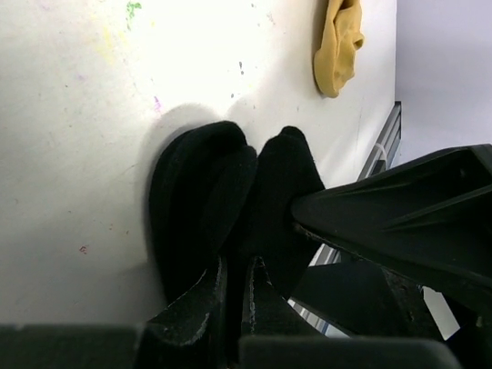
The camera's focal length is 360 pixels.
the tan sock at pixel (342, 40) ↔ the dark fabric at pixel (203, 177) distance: 7 inches.
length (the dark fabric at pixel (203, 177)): 3 inches.
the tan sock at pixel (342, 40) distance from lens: 10 inches.
